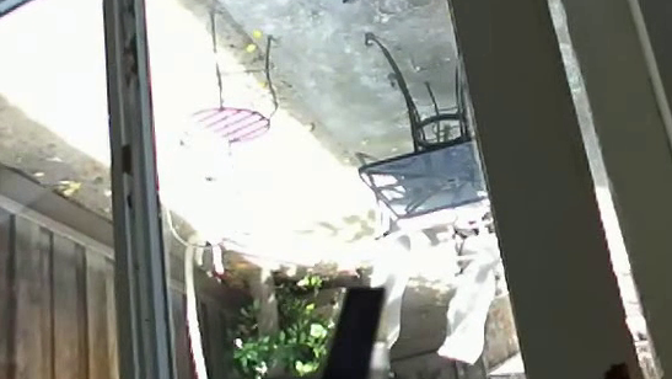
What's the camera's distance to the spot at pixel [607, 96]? Somewhere near 58.6 cm.
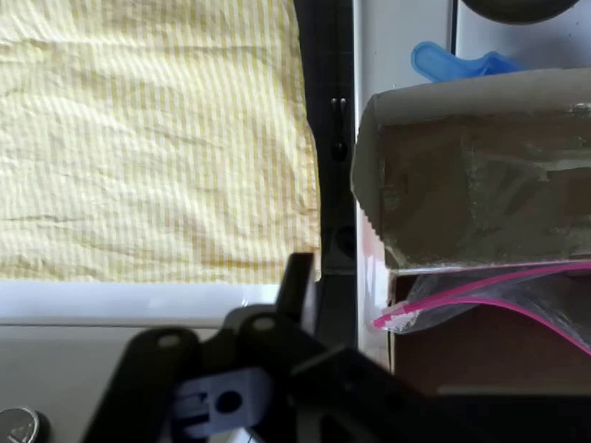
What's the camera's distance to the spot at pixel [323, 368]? Somewhere near 9.3 cm.
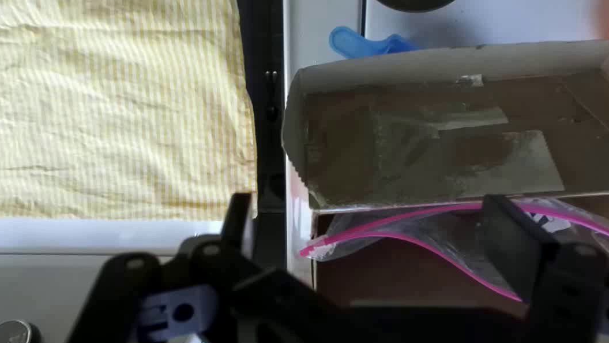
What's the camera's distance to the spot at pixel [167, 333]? Somewhere near 10.9 cm.
